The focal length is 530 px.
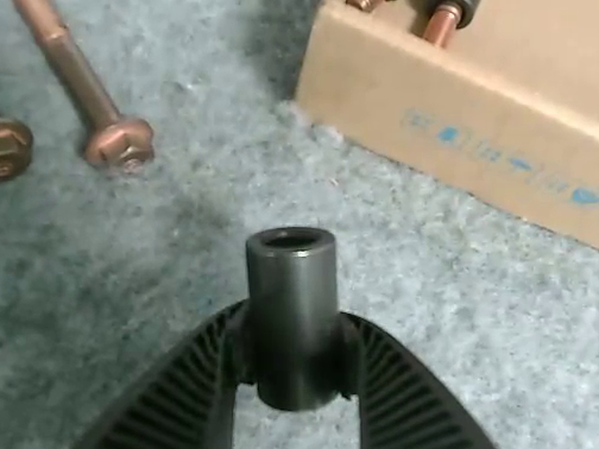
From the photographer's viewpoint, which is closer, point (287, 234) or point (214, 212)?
point (287, 234)

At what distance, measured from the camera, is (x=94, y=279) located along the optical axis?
5.91 inches

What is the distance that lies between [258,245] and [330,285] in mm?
18

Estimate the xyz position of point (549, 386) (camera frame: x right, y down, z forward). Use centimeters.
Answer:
(7.6, 4.9, 16.0)

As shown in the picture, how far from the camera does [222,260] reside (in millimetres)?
157

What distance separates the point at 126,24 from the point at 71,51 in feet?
0.076

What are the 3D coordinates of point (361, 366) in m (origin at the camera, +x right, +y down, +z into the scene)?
(0.012, 0.028, 0.107)

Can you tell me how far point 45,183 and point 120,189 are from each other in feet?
0.066

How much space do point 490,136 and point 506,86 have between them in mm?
18

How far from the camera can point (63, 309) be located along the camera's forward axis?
0.481 feet

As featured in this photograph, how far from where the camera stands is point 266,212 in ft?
0.540

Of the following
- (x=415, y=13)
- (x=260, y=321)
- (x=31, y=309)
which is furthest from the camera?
(x=415, y=13)

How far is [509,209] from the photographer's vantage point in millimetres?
177

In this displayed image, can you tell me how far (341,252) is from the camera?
0.164 m

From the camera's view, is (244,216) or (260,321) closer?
(260,321)

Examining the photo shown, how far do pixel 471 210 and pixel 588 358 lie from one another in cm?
5.8

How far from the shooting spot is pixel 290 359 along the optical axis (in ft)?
0.370

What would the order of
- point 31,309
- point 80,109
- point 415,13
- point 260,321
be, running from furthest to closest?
1. point 415,13
2. point 80,109
3. point 31,309
4. point 260,321

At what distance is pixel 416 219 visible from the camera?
0.172 meters

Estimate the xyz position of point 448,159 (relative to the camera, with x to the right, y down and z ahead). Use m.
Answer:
(0.047, -0.020, 0.165)

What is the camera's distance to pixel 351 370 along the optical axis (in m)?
0.115

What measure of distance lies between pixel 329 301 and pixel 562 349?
9.4 cm

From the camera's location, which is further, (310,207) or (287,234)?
(310,207)
